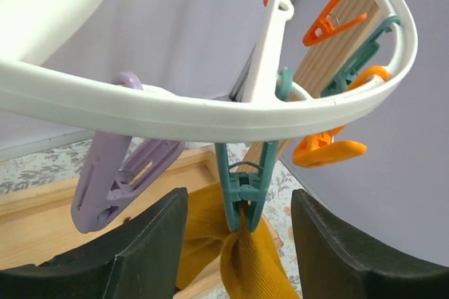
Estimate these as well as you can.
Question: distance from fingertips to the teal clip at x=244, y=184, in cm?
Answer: about 0.5 centimeters

